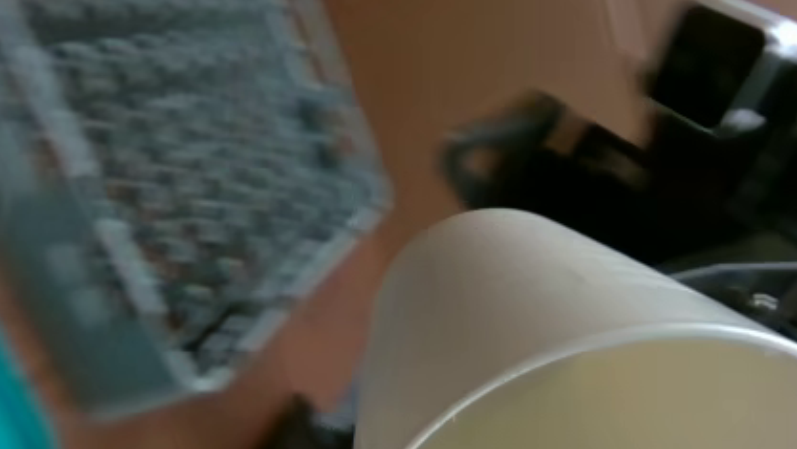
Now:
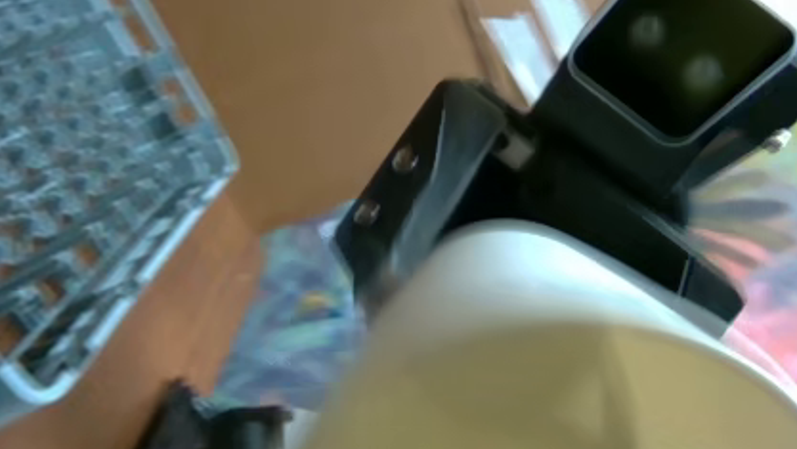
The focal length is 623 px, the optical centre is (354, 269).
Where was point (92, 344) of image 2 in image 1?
[239, 346]
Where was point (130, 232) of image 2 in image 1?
[280, 247]
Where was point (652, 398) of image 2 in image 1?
moved
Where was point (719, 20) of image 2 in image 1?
moved
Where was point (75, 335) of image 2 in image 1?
[224, 335]
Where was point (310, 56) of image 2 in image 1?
[467, 100]
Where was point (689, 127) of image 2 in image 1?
moved
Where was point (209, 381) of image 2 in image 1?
[329, 401]
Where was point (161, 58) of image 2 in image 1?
[330, 93]
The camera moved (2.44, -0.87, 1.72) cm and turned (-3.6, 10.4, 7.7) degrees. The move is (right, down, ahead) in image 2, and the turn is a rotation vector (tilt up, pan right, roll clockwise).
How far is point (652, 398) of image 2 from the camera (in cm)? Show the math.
Match in image 1: it moved, so can't triangulate
Depth: about 9.3 cm
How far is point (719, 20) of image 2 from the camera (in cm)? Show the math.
Match in image 1: it moved, so can't triangulate
Depth: about 15.9 cm
